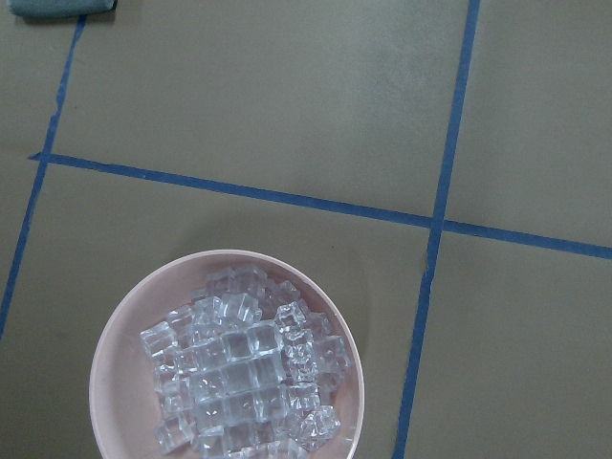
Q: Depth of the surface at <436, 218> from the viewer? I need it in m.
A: 0.406 meters
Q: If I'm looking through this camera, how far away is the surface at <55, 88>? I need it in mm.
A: 472 millimeters
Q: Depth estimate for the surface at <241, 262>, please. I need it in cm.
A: 34.6 centimeters
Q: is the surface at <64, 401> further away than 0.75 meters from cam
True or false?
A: false
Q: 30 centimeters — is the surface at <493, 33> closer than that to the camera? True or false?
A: false
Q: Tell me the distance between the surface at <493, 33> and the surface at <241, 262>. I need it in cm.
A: 32.1 centimeters
